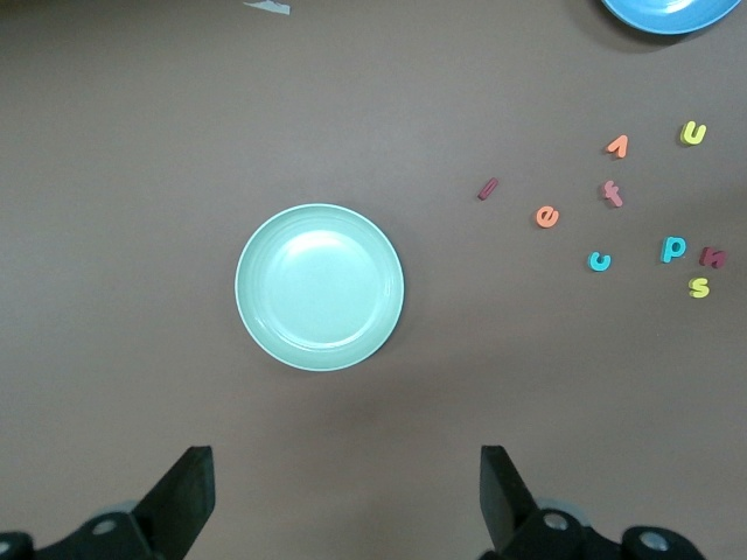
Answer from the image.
lateral delta fingertips to the green plate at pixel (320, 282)
Answer in a sentence.
Taken left-right from the claw, the green plate is located 5.9cm left.
What distance along the pointing axis separates the jaws from the green plate? Answer in a sentence.
Looking down the gripper's axis, the fingertips are behind the green plate by 38.6cm.
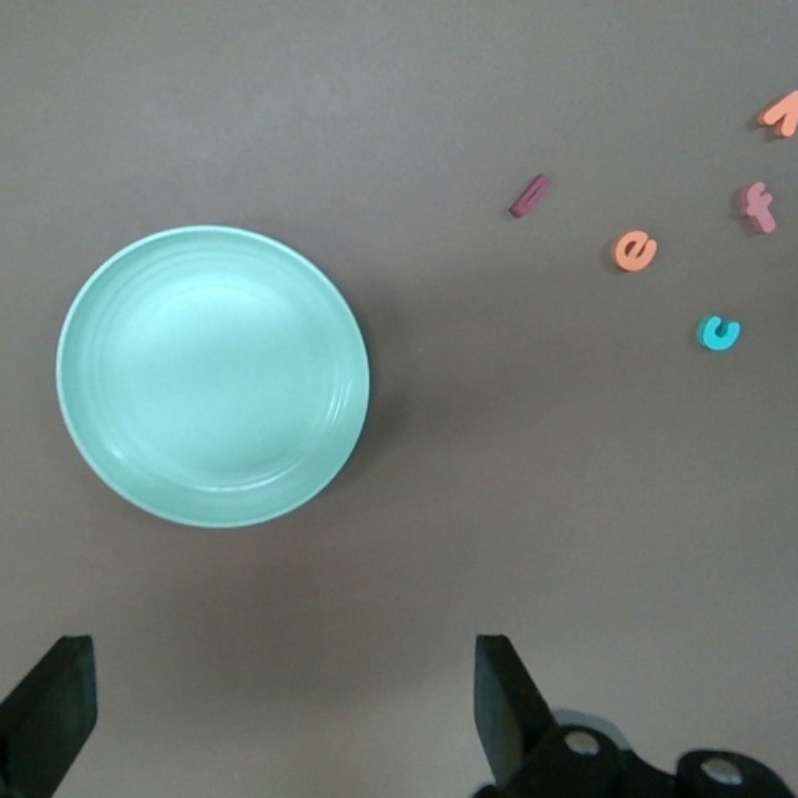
lateral delta fingertips to the green plate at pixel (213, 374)
Answer in a sentence.
Taken left-right from the claw, the green plate is located 6.5cm left.
What distance along the pointing axis separates the jaws from the green plate? Answer in a sentence.
Looking down the gripper's axis, the fingertips are behind the green plate by 26.8cm.
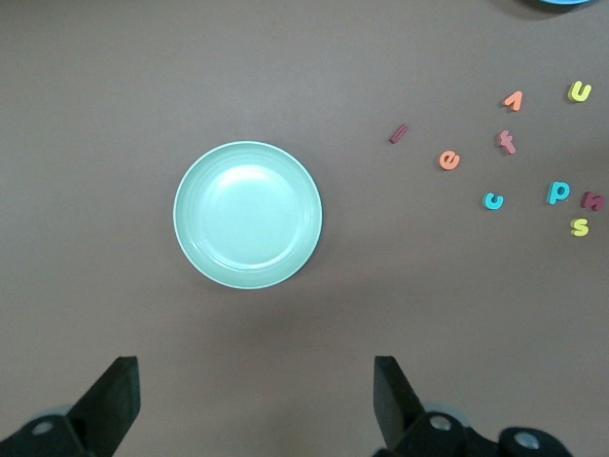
lateral delta fingertips to the green plate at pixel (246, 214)
Answer in a sentence.
Taken left-right from the claw, the green plate is located 4.1cm left.
What distance along the pointing axis separates the jaws from the green plate? Answer in a sentence.
Looking down the gripper's axis, the fingertips are behind the green plate by 38.7cm.
